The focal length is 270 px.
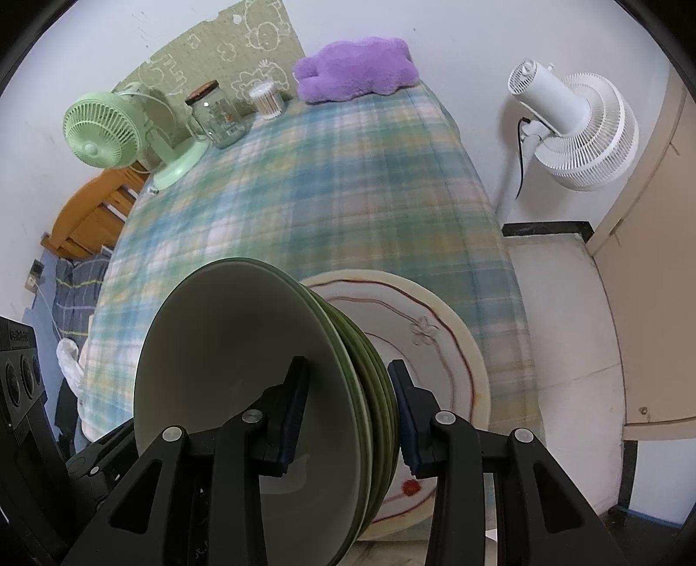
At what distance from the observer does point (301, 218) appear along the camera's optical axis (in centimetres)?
30.5

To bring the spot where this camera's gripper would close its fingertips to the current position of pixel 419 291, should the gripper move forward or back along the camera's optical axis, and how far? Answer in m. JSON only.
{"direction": "forward", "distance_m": 0.058}

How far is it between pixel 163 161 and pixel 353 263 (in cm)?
60.0

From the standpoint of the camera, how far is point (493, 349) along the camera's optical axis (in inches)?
7.85

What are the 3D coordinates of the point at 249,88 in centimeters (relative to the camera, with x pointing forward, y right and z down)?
(42.9, -21.3, -46.3)

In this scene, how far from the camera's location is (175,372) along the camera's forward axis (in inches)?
4.64

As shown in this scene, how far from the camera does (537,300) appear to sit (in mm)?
864

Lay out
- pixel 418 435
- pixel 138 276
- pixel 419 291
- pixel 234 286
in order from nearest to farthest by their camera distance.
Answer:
pixel 418 435
pixel 234 286
pixel 419 291
pixel 138 276

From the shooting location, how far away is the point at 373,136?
33.8 cm

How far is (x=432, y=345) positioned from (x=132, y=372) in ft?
1.31

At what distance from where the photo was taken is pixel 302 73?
376 millimetres

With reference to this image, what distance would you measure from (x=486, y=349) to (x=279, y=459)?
0.19m

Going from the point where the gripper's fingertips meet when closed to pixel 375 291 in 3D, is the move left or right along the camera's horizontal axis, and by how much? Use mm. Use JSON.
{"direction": "right", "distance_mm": 20}

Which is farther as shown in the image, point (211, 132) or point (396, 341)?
point (211, 132)

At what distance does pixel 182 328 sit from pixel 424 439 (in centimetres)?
11.9

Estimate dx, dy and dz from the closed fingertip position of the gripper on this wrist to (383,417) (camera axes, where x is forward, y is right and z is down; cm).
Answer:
(-4.6, 1.2, 0.3)

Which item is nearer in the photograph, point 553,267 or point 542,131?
point 542,131

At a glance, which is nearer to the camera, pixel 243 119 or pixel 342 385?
pixel 342 385

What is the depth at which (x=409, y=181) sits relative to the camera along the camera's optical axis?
288mm

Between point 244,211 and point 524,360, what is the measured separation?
37.3 cm

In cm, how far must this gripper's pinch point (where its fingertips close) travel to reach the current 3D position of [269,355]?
4.1

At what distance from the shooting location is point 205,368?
0.13 metres

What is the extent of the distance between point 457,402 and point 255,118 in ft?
2.02

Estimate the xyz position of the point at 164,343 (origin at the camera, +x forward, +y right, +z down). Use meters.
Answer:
(0.114, -0.093, 0.023)

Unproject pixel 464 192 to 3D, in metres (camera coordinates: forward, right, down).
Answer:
(0.265, 0.133, -0.120)

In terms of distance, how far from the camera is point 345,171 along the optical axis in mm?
320

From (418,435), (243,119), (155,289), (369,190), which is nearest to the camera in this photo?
(418,435)
